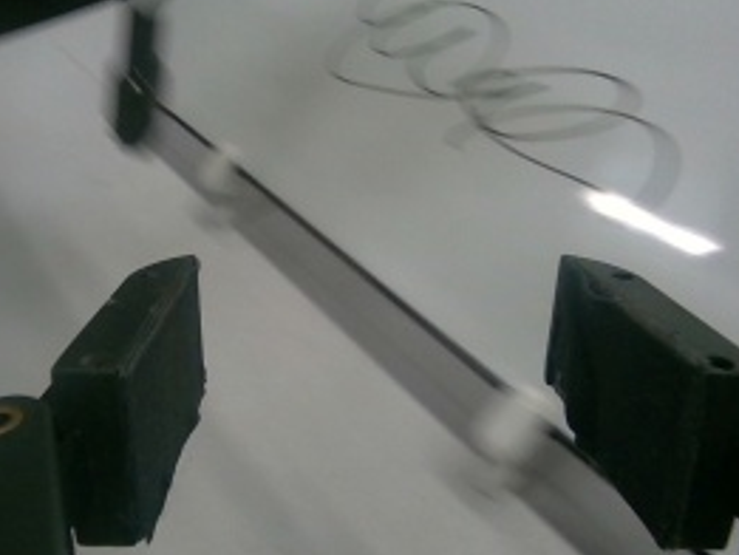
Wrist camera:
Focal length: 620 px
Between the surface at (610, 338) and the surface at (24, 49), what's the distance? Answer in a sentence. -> The real-world distance between the surface at (610, 338) and the surface at (24, 49) is approximately 49.5 cm.
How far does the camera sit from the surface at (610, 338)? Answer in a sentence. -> The surface at (610, 338) appears at a camera distance of 8.8 cm.
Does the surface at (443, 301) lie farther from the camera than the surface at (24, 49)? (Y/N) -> N
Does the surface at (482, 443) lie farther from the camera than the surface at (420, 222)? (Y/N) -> N
